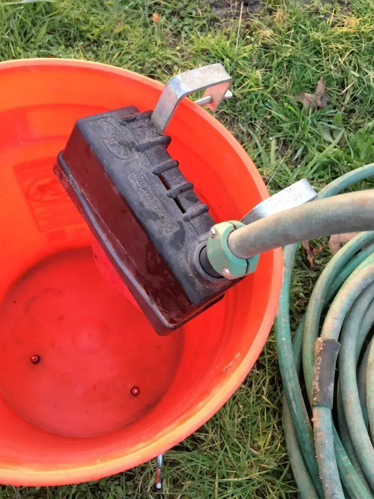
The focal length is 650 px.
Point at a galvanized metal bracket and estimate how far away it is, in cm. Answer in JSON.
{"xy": [189, 86], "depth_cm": 63.5}
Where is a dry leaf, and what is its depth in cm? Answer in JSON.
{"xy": [314, 97], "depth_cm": 101.2}
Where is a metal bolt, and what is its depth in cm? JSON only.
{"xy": [159, 471], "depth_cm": 77.0}
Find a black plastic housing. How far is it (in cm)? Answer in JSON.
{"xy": [142, 214], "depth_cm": 64.4}
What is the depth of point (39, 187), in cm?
82.6
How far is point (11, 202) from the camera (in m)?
0.817
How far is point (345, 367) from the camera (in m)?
0.794
